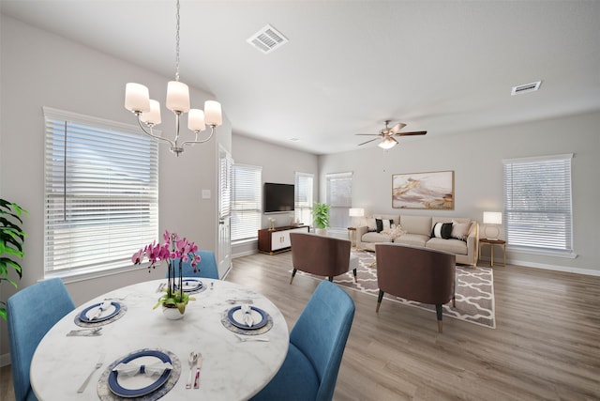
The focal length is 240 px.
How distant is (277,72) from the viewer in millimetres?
2752

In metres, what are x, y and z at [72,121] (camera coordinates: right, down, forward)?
(-2.13, -0.74, 2.20)

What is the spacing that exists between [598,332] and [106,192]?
5.18 meters

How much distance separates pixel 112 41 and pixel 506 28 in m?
3.56

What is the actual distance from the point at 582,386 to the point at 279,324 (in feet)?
7.72

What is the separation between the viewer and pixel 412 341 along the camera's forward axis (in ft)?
7.43

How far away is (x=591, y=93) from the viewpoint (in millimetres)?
3293

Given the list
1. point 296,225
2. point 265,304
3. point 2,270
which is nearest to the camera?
point 265,304

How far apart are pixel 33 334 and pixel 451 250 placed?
18.5 feet

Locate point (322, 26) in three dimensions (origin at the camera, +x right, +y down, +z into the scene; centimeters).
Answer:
(20, -149, 202)

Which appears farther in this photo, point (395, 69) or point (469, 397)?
point (395, 69)

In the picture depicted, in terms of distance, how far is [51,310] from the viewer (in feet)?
4.51

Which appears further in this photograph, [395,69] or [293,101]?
[293,101]

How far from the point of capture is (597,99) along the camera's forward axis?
11.4 feet

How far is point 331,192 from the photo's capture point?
298 inches

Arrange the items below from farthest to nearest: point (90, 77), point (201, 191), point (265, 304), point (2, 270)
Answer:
point (201, 191), point (90, 77), point (2, 270), point (265, 304)

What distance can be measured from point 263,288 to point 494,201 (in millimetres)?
5049

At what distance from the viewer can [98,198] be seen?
2367 millimetres

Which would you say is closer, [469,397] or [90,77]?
[469,397]

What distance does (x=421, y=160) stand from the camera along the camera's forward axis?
19.2 ft

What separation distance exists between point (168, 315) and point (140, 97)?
4.05 feet

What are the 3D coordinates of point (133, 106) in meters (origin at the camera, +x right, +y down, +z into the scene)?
(-0.98, -0.55, 1.39)

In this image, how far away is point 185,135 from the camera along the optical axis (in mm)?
3041
